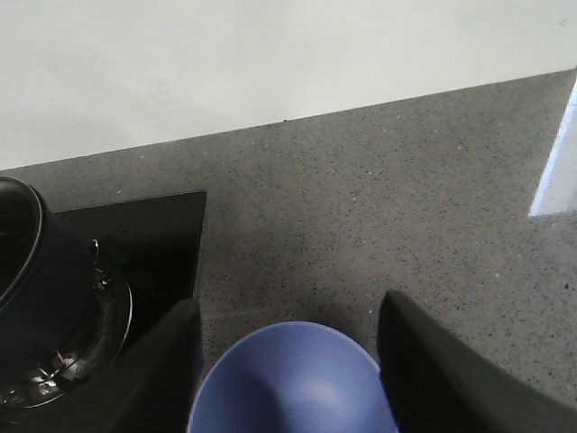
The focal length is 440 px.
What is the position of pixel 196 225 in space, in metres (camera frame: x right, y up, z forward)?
(-0.112, -0.021, 0.516)

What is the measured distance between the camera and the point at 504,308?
1.278 ft

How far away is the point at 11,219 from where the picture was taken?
1.271 ft

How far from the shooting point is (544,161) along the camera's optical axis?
46.8 centimetres

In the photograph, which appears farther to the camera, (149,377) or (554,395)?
(554,395)

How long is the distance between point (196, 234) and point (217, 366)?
0.651 ft

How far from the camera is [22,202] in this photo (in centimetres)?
38.8

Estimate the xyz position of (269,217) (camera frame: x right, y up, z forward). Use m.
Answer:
(-0.026, -0.012, 0.505)

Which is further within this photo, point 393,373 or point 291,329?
point 291,329

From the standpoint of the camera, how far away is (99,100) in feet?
1.88

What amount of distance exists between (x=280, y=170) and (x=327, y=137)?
0.07 metres

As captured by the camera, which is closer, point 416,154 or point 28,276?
point 28,276

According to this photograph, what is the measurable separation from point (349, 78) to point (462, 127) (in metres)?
0.15

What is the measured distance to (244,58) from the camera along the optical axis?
1.747 feet

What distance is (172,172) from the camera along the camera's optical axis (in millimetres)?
582

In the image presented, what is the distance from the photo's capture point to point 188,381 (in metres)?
0.10

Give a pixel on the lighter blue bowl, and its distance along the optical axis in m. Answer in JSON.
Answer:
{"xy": [293, 383], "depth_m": 0.373}

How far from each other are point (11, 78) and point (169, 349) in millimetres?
586

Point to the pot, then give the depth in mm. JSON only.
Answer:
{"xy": [36, 262], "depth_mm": 345}
